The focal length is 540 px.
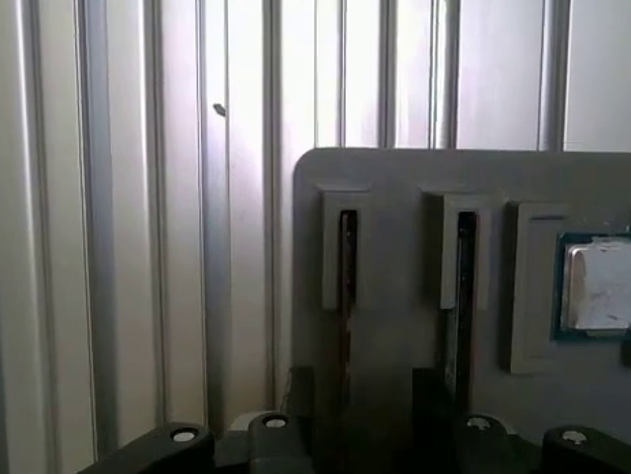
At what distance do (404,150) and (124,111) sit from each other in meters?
0.10

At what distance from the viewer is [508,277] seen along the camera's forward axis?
183mm

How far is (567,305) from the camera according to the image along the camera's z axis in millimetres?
178

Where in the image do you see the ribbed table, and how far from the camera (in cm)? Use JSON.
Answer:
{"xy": [52, 175], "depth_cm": 18.5}

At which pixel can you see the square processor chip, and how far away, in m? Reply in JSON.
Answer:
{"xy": [608, 286], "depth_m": 0.177}

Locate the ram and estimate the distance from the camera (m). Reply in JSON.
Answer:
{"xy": [350, 262], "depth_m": 0.166}

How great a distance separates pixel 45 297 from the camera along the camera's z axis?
0.620 ft

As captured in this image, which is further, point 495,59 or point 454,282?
point 495,59

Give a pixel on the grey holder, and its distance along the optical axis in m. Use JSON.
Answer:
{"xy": [407, 183], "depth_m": 0.182}

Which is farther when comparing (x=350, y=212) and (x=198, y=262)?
(x=198, y=262)

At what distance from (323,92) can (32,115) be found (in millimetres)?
99

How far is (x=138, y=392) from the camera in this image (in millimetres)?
194

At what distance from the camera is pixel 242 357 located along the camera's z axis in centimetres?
19.4

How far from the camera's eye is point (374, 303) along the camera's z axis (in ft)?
0.60

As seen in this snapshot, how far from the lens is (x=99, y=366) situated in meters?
0.19

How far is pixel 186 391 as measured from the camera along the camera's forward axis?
19.5cm

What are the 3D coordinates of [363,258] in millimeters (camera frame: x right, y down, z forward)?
(15, 7, 166)

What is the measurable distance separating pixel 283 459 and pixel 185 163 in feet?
0.39

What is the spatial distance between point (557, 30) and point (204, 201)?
0.14m

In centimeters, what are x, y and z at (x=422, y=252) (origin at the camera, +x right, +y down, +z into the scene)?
(3.6, 0.5, 18.2)
